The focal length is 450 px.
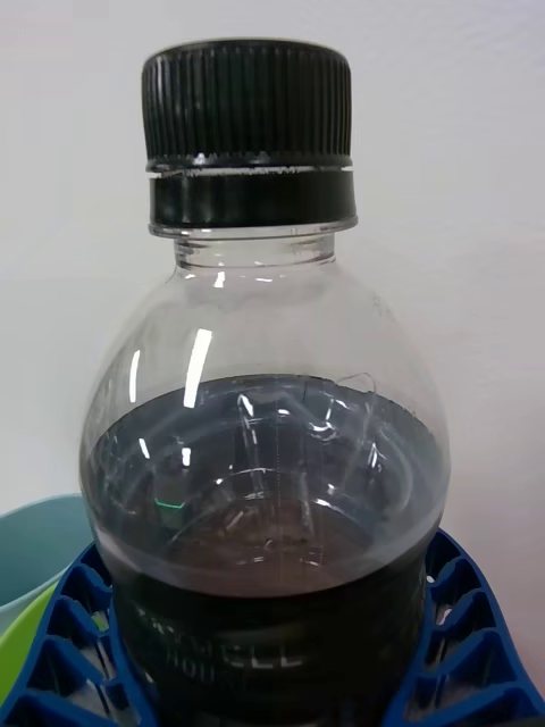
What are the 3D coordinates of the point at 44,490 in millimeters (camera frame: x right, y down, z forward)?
(-270, 149, 538)

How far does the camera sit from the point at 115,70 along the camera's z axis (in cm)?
29.4

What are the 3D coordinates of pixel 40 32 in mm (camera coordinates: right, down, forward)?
(-156, -229, 302)

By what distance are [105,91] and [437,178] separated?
22.8cm

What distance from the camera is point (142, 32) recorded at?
0.919 feet

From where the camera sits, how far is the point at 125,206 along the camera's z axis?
32.8cm

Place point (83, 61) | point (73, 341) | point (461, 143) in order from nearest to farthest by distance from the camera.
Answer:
1. point (461, 143)
2. point (83, 61)
3. point (73, 341)

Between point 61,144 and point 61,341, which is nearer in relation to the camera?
point 61,144

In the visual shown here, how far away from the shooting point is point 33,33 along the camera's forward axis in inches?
11.98

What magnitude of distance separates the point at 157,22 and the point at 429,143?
186mm

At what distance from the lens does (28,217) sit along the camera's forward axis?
372mm

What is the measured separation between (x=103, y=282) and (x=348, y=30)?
0.243 metres

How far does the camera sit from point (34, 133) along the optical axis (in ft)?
1.089

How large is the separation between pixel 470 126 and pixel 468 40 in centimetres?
4.0

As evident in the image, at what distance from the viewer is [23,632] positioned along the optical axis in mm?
301

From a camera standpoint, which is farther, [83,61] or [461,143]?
[83,61]

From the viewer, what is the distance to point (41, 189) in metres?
0.350

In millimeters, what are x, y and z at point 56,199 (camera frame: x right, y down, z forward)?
(-166, -131, 347)

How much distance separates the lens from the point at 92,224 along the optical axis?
341 mm

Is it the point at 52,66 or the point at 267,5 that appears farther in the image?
the point at 52,66

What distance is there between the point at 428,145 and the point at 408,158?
0.012m

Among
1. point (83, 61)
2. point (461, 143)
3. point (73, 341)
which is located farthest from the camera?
point (73, 341)

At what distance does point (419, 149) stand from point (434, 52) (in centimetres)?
4.6
